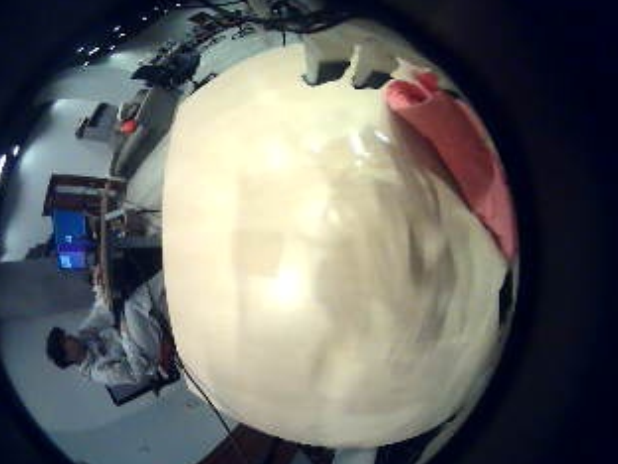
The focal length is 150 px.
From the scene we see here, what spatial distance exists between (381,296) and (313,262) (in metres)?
0.069

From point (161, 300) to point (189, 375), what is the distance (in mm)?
808

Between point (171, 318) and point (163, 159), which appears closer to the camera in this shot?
point (171, 318)

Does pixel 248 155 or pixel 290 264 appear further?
pixel 248 155

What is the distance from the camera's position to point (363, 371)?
118 millimetres

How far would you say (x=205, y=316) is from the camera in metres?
0.155

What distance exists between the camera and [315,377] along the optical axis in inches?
4.86

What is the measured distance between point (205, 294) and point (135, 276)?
1.715 metres

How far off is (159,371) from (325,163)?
156.3cm

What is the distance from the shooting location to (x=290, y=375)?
0.418 ft

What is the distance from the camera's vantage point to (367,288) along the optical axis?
0.130 m

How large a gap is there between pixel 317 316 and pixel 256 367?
0.381ft

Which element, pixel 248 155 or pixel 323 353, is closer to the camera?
pixel 323 353

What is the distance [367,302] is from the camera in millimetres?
128

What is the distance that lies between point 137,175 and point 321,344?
3819 mm

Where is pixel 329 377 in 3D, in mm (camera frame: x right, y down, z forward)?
(39, 154, 121)

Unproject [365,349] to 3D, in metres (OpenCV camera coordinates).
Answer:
(0.066, 0.109, 0.121)

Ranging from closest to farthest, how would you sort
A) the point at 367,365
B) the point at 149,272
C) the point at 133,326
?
the point at 367,365, the point at 133,326, the point at 149,272

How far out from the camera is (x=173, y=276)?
0.576ft

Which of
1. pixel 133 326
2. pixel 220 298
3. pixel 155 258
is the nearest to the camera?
pixel 220 298

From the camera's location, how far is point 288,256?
144 millimetres

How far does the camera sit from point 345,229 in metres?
0.139

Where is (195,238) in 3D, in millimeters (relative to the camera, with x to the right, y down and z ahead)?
(-160, 5, 170)
